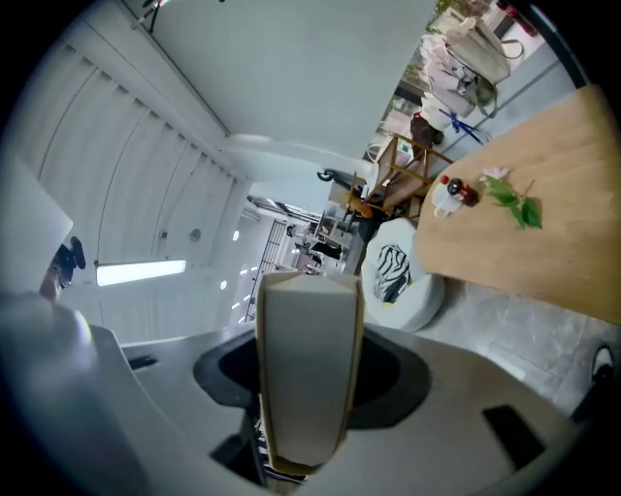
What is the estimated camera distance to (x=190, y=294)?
7.386 ft

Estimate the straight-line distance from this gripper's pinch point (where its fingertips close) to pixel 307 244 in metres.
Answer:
3.37

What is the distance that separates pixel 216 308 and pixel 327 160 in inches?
135.84

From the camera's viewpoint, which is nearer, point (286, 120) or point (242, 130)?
point (286, 120)

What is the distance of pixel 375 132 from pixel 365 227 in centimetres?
99.5

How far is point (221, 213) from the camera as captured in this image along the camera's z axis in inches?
102.18

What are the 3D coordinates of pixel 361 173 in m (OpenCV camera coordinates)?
(0.554, -0.863, 1.525)

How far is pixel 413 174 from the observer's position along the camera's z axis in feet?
2.16

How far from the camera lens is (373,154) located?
146.7 centimetres

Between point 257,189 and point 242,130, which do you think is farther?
point 257,189

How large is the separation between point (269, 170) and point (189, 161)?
1.18 meters

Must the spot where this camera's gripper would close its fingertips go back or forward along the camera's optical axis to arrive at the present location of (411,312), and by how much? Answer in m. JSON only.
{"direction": "forward", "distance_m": 0.635}

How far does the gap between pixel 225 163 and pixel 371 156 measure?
2168 mm

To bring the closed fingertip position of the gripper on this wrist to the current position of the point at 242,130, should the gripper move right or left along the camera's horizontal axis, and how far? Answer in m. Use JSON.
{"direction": "left", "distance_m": 0.897}

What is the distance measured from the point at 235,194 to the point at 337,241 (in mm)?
2272

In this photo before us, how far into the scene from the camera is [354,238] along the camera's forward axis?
2.78 metres

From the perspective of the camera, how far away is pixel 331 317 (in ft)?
0.23

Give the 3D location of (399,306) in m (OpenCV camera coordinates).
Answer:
(0.598, 0.400, 0.893)

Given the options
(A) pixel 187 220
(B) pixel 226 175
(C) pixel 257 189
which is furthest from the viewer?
(C) pixel 257 189

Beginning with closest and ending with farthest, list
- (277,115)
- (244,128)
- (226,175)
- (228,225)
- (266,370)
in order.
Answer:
(266,370), (277,115), (244,128), (226,175), (228,225)

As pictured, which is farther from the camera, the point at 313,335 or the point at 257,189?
the point at 257,189

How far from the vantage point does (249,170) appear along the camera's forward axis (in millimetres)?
2243

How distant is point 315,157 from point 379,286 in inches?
61.34

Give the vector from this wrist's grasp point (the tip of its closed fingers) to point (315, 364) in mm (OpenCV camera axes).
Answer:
(9, 13, -35)

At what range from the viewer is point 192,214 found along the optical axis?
1.90 meters

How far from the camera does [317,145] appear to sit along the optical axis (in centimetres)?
148.9

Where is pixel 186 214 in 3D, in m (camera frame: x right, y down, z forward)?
(-1.909, -0.524, 1.784)
